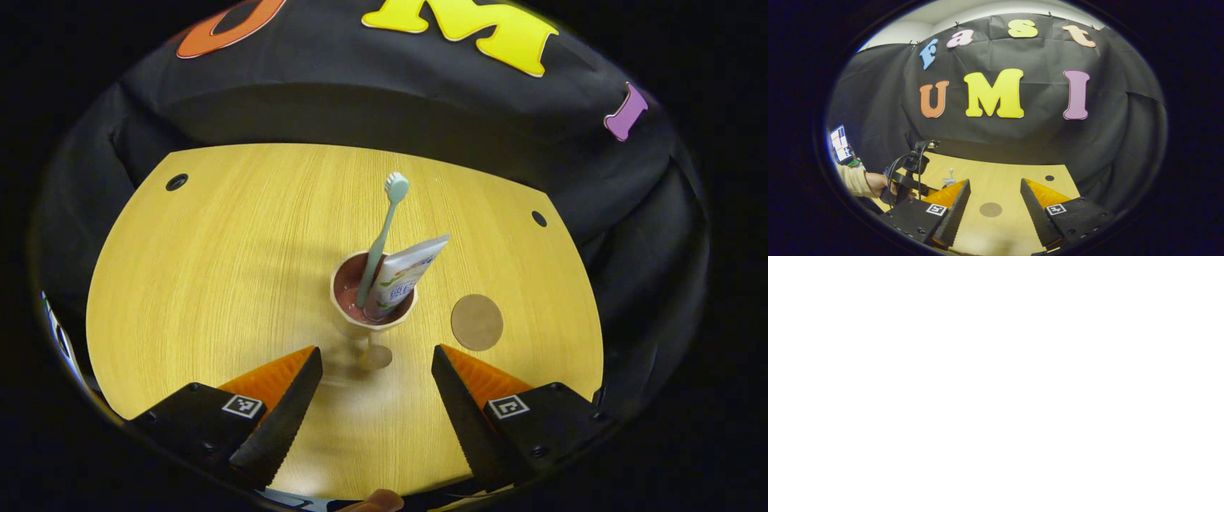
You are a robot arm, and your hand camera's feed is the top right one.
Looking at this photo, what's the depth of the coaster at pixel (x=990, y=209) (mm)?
379 millimeters

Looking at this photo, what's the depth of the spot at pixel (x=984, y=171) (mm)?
657 millimeters

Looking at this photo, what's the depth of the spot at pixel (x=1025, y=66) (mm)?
534 millimeters

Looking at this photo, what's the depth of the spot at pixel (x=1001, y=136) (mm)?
683 millimeters

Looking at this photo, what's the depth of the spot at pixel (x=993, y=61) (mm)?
578 millimeters

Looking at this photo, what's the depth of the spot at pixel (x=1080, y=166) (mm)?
592 millimeters

